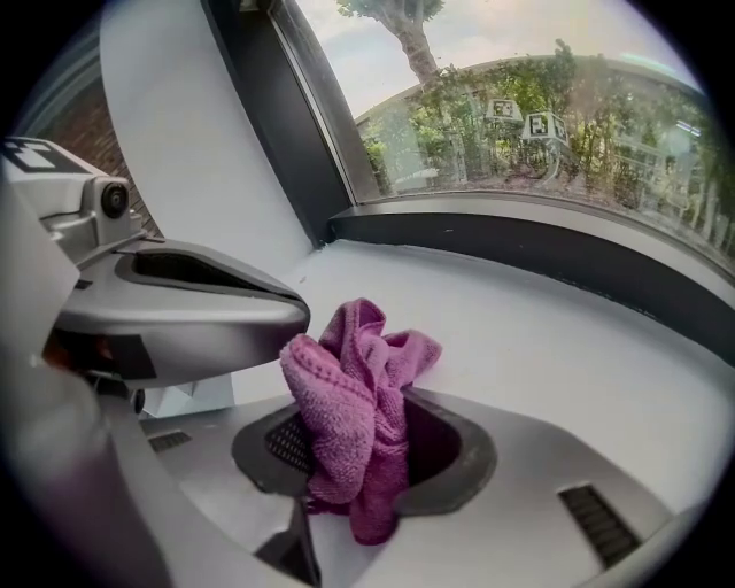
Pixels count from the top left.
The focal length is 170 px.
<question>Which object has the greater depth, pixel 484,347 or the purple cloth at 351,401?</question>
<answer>pixel 484,347</answer>
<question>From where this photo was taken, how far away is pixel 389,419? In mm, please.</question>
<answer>71</answer>
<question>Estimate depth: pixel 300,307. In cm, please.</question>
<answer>7</answer>
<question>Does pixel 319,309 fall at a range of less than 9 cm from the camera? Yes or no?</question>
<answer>No</answer>
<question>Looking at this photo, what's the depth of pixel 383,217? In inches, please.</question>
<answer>10</answer>
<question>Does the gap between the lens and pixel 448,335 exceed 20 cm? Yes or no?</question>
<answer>No</answer>
